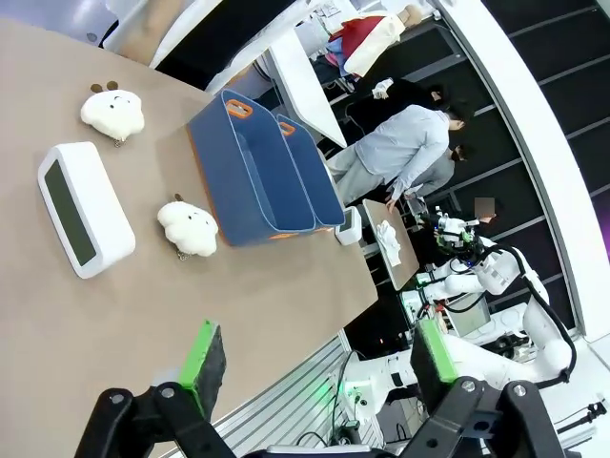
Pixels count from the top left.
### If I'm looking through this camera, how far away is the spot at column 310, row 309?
about 0.734 meters

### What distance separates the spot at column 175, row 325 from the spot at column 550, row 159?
about 4.764 meters

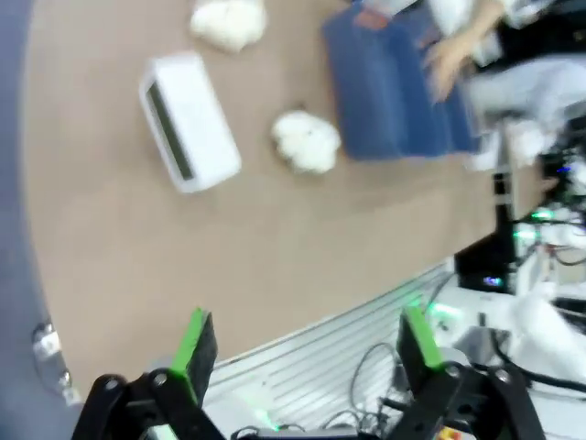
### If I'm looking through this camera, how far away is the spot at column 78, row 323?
about 0.275 meters

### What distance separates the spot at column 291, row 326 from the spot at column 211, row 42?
about 0.402 meters

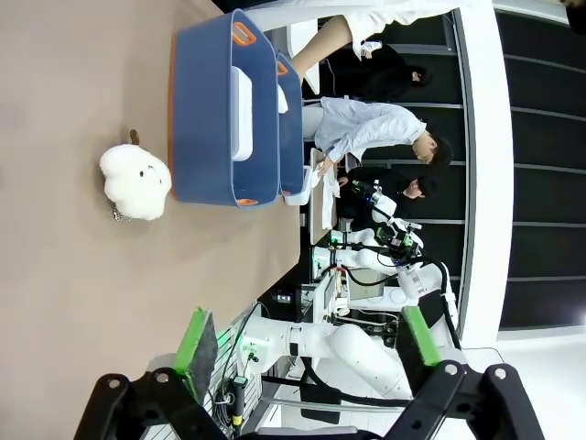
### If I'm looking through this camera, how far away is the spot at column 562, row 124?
about 3.476 meters

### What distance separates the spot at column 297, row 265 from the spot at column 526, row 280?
about 3.765 meters

